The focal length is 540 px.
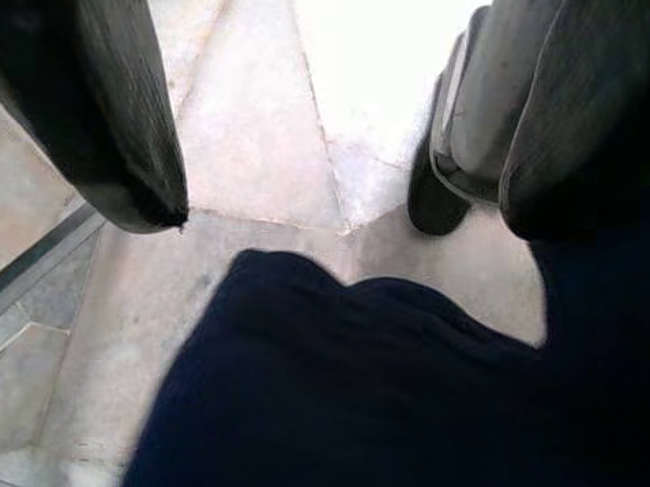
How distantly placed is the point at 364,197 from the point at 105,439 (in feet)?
1.307

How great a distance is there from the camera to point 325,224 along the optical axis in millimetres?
599

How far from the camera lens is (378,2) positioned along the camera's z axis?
2.014ft

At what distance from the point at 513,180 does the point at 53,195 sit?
24.98 inches

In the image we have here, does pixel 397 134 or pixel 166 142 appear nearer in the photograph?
pixel 166 142

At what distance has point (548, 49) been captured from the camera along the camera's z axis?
3.15 inches

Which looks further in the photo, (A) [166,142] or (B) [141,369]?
(B) [141,369]

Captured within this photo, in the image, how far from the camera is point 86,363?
0.614 meters

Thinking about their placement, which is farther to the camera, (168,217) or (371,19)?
(371,19)

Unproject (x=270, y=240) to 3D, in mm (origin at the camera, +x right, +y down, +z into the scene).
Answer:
(-60, -3, 603)

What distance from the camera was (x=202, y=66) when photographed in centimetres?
62.1

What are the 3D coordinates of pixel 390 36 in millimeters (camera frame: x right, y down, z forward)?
(72, -230, 608)

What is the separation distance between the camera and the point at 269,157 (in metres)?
0.608

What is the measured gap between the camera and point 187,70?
0.621 meters

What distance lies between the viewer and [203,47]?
0.622m

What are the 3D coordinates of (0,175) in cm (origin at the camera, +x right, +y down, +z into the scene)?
(-37.4, -7.8, 63.2)

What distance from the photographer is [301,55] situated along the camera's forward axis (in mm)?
614

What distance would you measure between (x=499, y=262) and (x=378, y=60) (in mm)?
258

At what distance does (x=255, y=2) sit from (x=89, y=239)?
12.94 inches

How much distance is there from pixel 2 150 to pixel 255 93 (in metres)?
0.302

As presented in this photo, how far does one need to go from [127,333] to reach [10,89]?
0.591 meters
